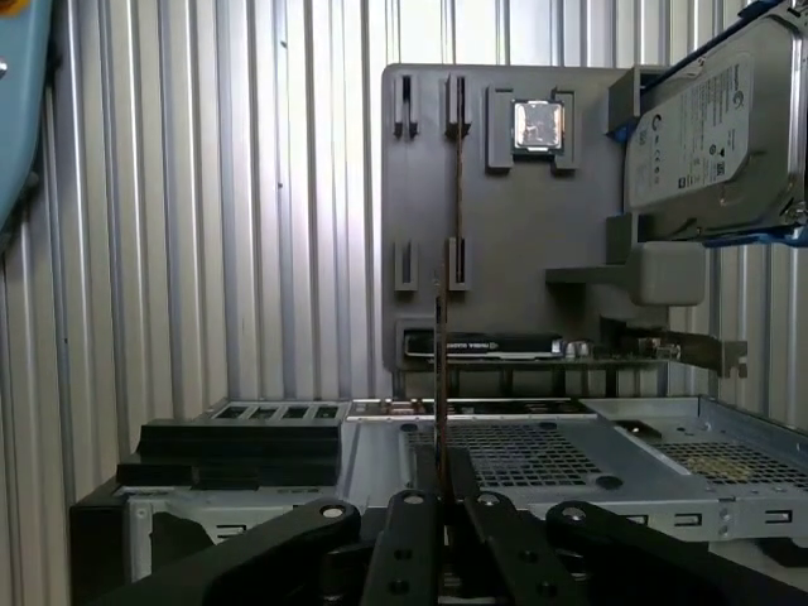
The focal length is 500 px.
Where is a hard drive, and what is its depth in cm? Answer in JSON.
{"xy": [716, 144], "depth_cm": 25.6}
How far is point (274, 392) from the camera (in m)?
0.358
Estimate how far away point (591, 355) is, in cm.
28.6
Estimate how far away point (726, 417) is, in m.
0.333
